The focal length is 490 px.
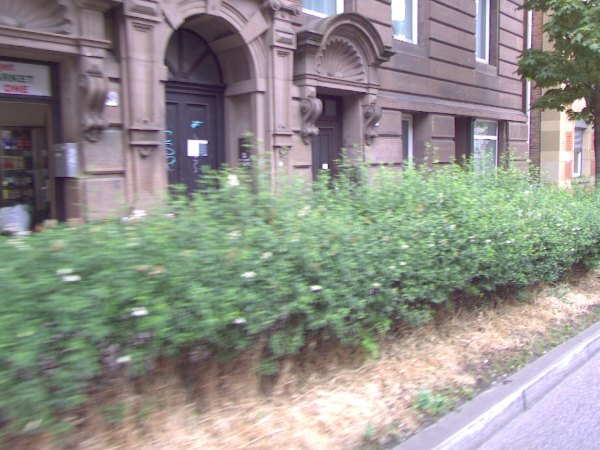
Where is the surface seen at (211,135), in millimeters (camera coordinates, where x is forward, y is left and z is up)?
(6860, 1258, 1229)

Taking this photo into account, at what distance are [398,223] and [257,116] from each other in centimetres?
361

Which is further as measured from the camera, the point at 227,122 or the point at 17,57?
the point at 227,122

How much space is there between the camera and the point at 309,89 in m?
6.96

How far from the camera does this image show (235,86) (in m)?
6.82

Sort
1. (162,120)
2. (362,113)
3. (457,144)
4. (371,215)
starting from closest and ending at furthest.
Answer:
(371,215) < (162,120) < (362,113) < (457,144)

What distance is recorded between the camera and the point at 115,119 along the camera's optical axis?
16.6ft

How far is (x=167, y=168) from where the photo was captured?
5629mm

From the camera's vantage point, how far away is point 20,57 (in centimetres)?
476

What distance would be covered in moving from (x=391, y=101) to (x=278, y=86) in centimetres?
281

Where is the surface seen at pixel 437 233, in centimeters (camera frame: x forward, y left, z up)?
(366, -101, -6)

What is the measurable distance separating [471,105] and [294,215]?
9046mm

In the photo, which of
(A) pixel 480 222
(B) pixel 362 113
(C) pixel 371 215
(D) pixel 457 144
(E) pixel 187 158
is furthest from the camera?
(D) pixel 457 144

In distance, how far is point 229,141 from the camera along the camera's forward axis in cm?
706

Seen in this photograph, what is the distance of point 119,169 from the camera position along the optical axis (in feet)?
16.9

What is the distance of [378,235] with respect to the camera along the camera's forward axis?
328 centimetres

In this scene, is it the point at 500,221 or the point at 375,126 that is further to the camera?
the point at 375,126

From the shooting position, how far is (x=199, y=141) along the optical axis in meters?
6.80

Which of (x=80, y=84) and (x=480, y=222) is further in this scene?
(x=80, y=84)

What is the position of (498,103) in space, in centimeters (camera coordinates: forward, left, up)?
(1208, -486, 287)

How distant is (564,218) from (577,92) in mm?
4501

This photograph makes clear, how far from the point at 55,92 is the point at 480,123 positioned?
1055 centimetres

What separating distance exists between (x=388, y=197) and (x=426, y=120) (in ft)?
21.8
